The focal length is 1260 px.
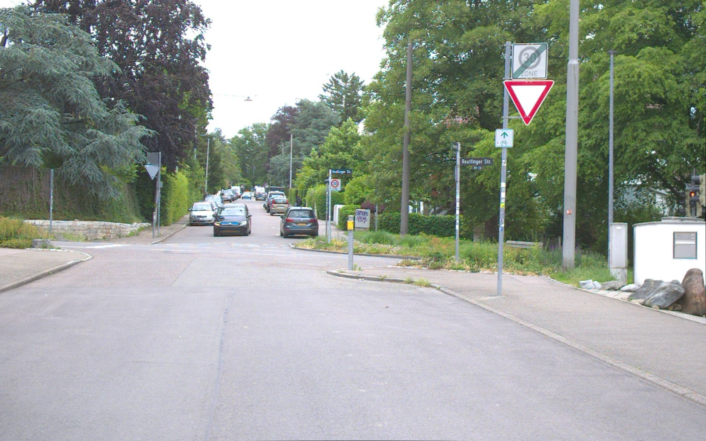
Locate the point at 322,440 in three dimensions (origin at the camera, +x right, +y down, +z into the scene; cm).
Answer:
(-18, 144, 812)

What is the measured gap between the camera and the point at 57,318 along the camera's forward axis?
16.3 m

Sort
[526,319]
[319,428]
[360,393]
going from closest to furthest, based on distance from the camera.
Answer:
1. [319,428]
2. [360,393]
3. [526,319]

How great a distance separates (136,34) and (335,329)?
58843 mm

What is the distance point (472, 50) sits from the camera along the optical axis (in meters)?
56.3

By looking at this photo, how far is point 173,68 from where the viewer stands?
77039mm

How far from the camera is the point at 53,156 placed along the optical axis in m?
55.7

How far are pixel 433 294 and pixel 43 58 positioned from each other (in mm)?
34471

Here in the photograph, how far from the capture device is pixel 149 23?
7047 centimetres

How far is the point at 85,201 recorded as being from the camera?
57.2 metres

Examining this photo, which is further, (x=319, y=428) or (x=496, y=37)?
(x=496, y=37)

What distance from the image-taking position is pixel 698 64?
43.2 m

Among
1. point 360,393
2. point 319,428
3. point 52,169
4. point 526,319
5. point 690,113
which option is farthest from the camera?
point 52,169

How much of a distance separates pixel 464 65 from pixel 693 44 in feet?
45.8

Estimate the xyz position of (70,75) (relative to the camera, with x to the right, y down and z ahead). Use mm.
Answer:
(-12271, -6092, 55107)

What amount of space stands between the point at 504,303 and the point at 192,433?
11.9 meters

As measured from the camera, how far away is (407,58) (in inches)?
2393

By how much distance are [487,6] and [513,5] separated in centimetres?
207

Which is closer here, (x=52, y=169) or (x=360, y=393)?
(x=360, y=393)

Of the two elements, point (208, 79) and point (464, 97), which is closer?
point (464, 97)

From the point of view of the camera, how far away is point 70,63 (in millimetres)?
53922

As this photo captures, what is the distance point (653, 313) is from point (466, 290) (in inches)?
197

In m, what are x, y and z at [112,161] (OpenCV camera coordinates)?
(-11.10, -2.51, 58.69)
